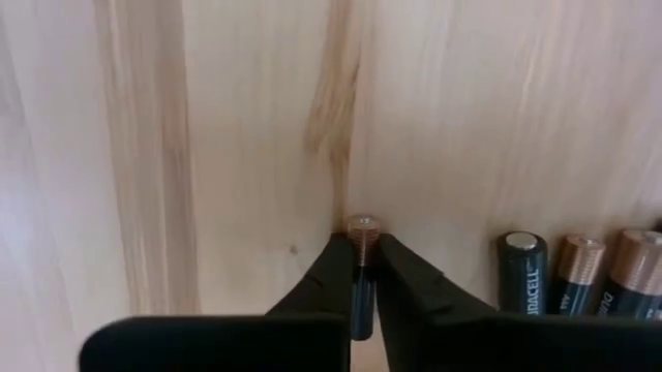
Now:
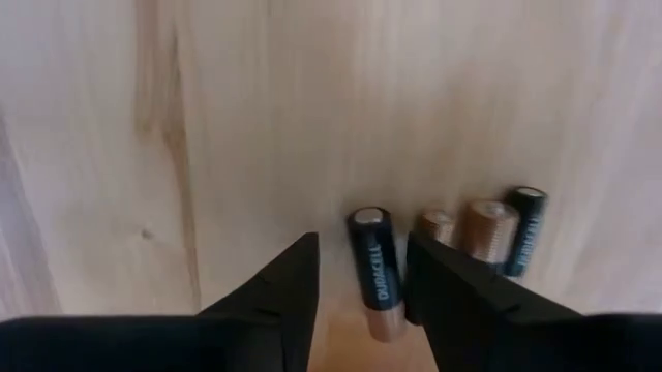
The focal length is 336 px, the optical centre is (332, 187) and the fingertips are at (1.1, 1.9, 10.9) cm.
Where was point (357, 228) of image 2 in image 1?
[508, 251]
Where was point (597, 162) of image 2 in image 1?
out of view
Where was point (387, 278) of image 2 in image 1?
[540, 305]
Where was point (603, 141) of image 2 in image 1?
out of view
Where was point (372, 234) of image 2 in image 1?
[528, 258]
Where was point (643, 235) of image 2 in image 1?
out of view
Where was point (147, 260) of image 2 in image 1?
[289, 277]
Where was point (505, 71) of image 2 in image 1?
out of view
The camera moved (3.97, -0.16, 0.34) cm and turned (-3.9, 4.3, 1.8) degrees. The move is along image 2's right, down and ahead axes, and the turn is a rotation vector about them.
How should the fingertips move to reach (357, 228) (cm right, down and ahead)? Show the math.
Match in image 1: (508, 251)
Lens distortion: small
Without the rotation = (508, 251) rotated by (3.9, -4.3, -1.8) degrees = (477, 221)
Parallax in x = 477 - 357 = 120 px
Pixels from centre = 477 - 332 = 145 px
Depth = (focal length * move right - pixels from centre * move ahead) / parallax = (336 * 3.97 - 145 * 0.34) / 120 = (1333.92 - 49.3) / 120 = 1284.62 / 120 = 10.7 cm
Right of the camera = (x - centre x) * depth / focal length = (357 - 332) * 10.7 / 336 = 0.8 cm
Down from the camera = (y - centre y) * depth / focal length = (228 - 187) * 10.7 / 336 = 1.3 cm
From the fingertips = (right, down, depth) - fingertips = (0.8, 1.3, 10.7) - (1.1, 1.9, 10.9) = (-0.3, -0.6, -0.2) cm
Would the fingertips close on that exact spot? yes
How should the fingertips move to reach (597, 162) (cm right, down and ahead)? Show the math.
Match in image 1: out of view, so can't triangulate
Depth by eye ≈ 11.0 cm
Right of the camera = (x - centre x) * depth / focal length = (597 - 332) * 11.0 / 336 = 8.7 cm
Down from the camera = (y - centre y) * depth / focal length = (162 - 187) * 11.0 / 336 = -0.8 cm
From the fingertips = (right, down, depth) - fingertips = (8.7, -0.8, 11.0) - (1.1, 1.9, 10.9) = (7.6, -2.7, 0.1) cm
Would the fingertips close on that exact spot? no
